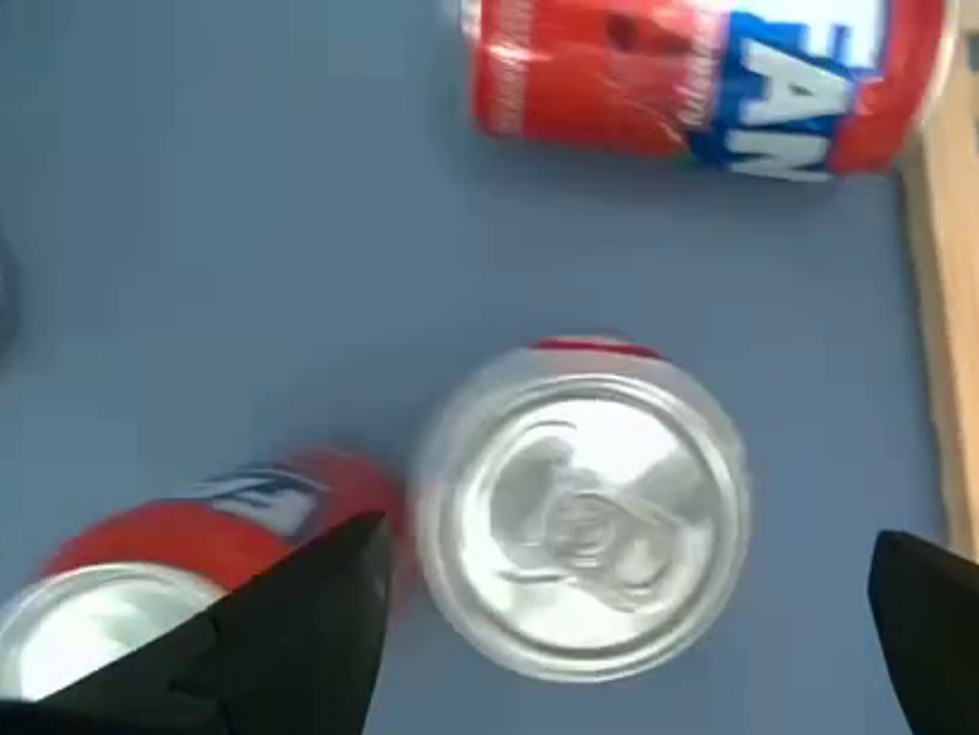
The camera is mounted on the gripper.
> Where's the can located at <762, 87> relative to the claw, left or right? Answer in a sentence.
Measured against the claw, the can located at <762, 87> lies right.
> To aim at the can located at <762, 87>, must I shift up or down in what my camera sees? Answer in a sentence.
Going by the hand-eye camera, the hand must shift toward the can located at <762, 87> up.
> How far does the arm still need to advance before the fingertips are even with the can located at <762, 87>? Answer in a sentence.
The approach depth from the fingertips to the can located at <762, 87> is about 76 mm.
